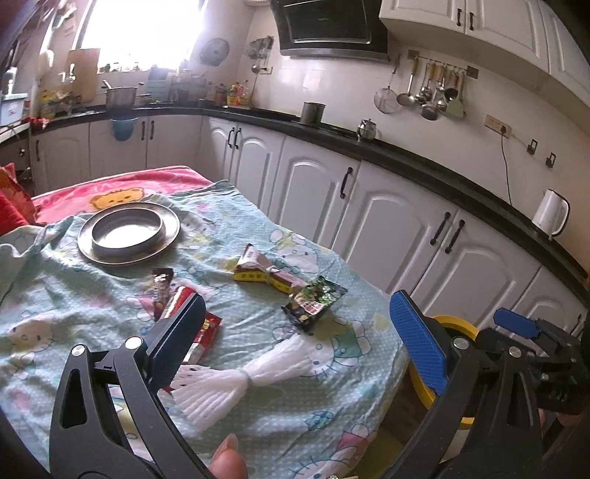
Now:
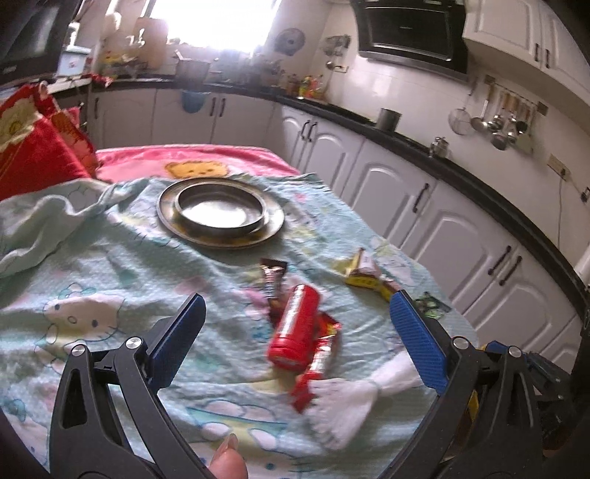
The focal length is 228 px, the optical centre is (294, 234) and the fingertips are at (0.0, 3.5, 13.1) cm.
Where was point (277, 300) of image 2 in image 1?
[160, 302]
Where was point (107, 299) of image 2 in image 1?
[44, 317]
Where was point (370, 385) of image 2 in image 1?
[239, 374]
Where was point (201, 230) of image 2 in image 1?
[108, 252]
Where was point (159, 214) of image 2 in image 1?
[79, 245]
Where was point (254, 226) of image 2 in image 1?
[151, 241]
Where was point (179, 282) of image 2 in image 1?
[92, 297]
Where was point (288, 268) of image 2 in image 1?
[176, 274]
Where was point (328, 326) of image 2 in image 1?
[205, 321]
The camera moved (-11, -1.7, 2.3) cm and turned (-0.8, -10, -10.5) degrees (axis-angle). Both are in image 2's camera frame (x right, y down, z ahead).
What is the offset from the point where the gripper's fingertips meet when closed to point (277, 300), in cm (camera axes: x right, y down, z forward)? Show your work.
Match in image 1: (160, 302)
Lens distortion: too large to triangulate
Depth by eye ≈ 22.7 cm
Right of the camera ≈ -1.8 cm
Down from the camera ≈ 6.8 cm
Offset = (right, down, depth) − fingertips = (-1.8, 6.8, 22.7) − (0.0, 3.5, 13.1) = (-1.8, 3.3, 9.6) cm
Between the fingers? no
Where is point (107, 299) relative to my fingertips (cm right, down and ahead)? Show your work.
Match in image 1: (44, 317)
Lens distortion: too large to triangulate
Depth by eye ≈ 15.5 cm
Right of the camera ≈ -17.9 cm
Down from the camera ≈ 6.1 cm
Offset = (right, down, depth) − fingertips = (-17.9, 6.1, 15.5) − (0.0, 3.5, 13.1) = (-17.9, 2.6, 2.4) cm
Between the fingers? no
